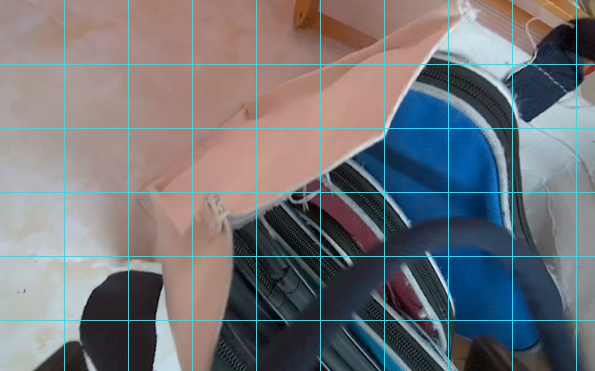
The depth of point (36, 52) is 0.30 m.
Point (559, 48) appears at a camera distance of 0.18 m.
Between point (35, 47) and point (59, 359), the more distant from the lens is point (35, 47).
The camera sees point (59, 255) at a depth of 0.30 m.
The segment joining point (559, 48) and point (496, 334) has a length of 0.16 m.
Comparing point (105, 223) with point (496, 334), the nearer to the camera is point (496, 334).
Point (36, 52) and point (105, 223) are 0.15 m apart.
